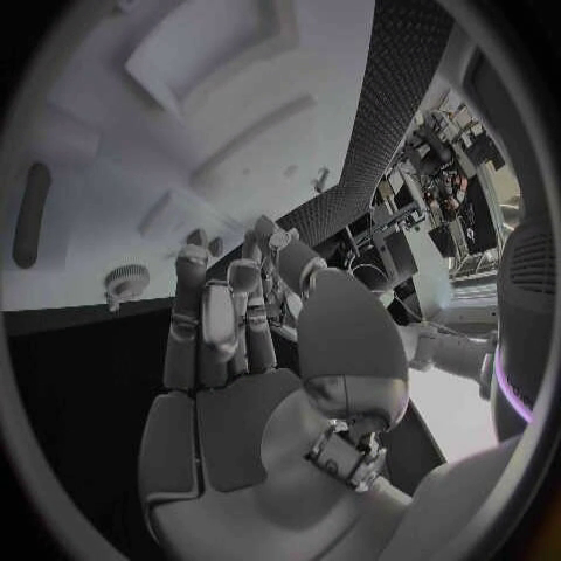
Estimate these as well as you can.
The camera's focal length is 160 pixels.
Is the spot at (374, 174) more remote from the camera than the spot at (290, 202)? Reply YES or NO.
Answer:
YES
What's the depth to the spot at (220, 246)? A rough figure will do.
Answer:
196 mm
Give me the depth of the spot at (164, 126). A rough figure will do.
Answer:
61 mm
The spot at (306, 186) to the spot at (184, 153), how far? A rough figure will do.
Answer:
161 mm
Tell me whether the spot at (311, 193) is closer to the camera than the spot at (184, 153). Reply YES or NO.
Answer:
NO
